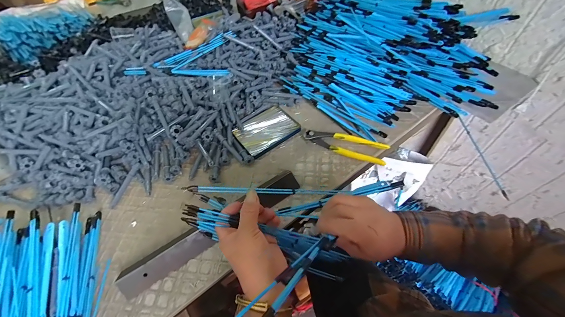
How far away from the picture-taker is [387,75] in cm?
54.9

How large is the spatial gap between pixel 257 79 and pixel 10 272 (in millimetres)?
549

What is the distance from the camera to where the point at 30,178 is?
0.485m

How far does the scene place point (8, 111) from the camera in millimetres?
519

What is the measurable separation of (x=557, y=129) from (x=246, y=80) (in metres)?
0.727

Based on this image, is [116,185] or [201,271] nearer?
[201,271]

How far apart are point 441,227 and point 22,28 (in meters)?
1.241

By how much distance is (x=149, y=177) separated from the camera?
49.0 cm

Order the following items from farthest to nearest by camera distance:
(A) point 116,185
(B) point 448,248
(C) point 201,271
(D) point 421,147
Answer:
(D) point 421,147 > (A) point 116,185 > (C) point 201,271 > (B) point 448,248

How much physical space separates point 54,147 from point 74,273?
28.7cm

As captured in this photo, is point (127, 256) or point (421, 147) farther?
point (421, 147)

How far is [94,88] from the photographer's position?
21.41 inches

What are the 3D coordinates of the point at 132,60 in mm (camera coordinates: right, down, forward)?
(-364, -239, 598)

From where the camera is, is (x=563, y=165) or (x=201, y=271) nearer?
(x=201, y=271)

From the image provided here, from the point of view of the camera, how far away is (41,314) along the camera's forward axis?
32.2 centimetres

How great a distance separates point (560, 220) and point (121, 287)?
1.001 metres

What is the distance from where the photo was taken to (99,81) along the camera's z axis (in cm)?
55.5

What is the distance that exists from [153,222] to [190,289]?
0.141 m

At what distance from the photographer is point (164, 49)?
0.659m

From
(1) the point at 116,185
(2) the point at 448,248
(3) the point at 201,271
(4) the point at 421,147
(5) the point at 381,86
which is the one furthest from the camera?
(4) the point at 421,147

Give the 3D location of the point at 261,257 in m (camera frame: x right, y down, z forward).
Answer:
(-0.024, 0.115, 0.285)

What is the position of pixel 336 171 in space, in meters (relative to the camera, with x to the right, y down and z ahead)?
(0.103, 0.024, 0.472)

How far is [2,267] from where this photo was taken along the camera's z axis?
0.341 metres
